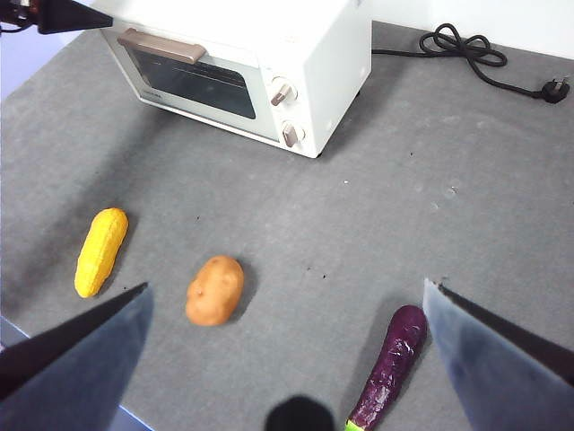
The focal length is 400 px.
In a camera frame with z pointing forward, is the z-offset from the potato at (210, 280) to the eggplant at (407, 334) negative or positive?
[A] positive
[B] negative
B
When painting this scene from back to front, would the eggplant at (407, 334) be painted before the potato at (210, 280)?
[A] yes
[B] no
B
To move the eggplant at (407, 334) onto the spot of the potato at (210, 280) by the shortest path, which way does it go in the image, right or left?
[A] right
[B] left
B
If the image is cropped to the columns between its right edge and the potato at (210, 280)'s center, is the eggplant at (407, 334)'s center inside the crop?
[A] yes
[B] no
A
